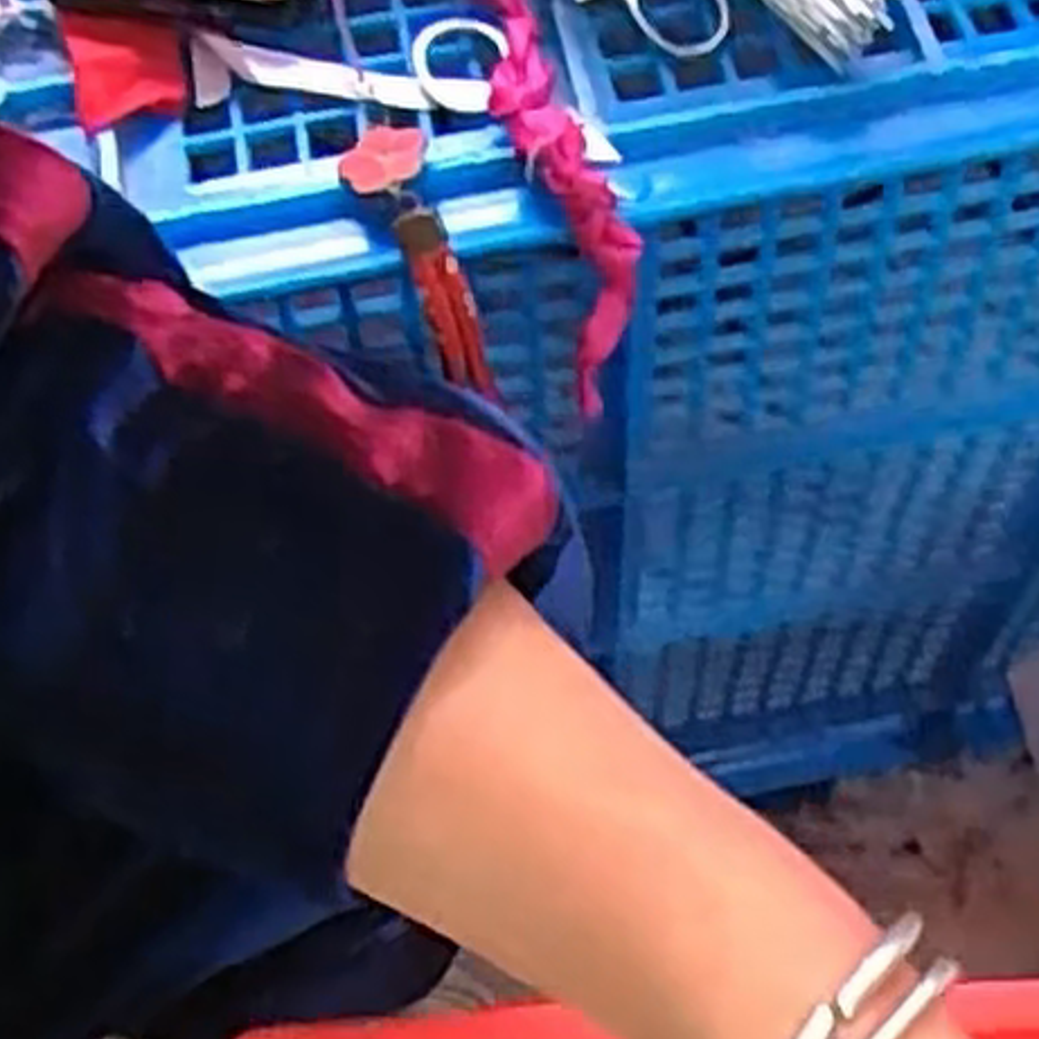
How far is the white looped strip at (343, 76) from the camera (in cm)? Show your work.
Edge pixels: (195, 66), (490, 80)
Real span ≈ 8.3 cm
Apparent span = sqrt((490 - 195)^2 + (80 - 66)^2) = 295 px
Focal length ≈ 1610 px
Distance = focal length * real span / apparent span = 1610 * 8.3 / 295 = 45.3 cm
